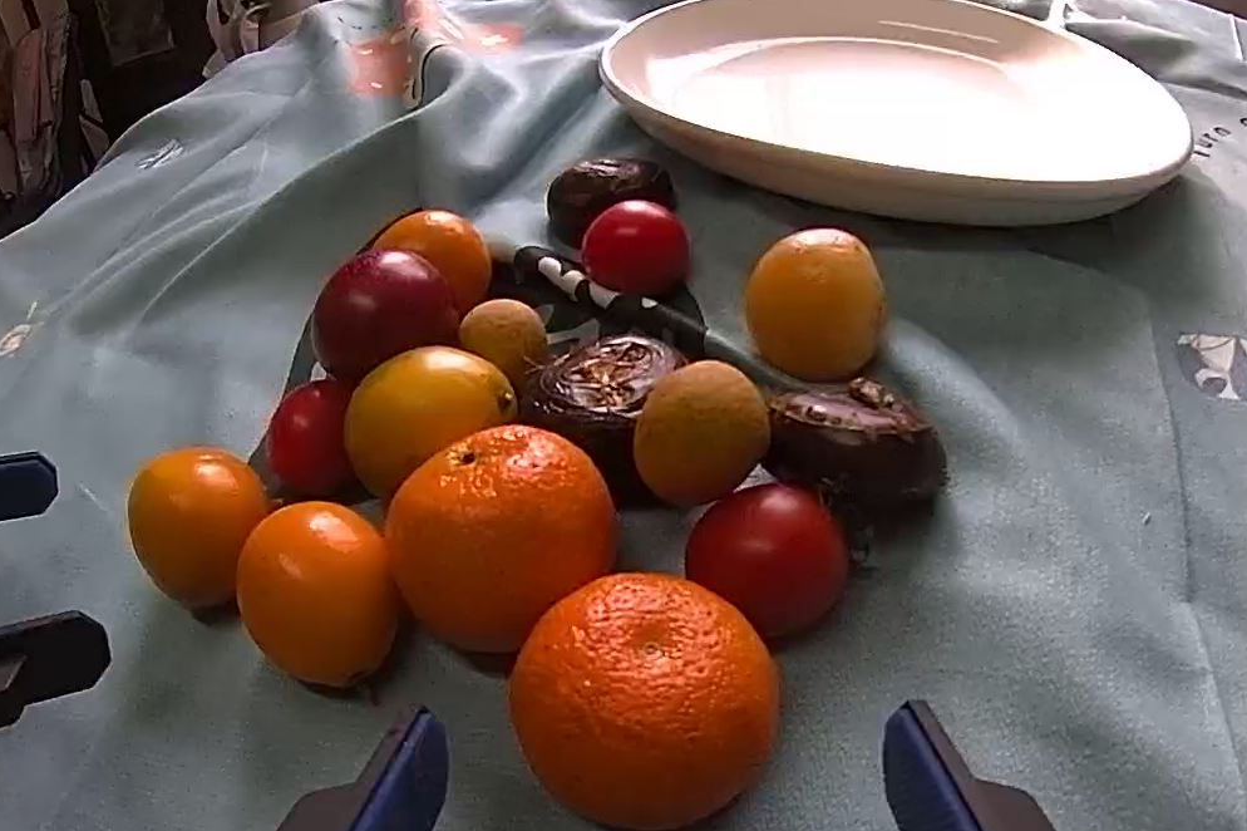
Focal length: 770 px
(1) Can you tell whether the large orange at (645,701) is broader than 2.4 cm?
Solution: Yep
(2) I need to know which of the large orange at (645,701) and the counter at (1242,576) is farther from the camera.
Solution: The counter
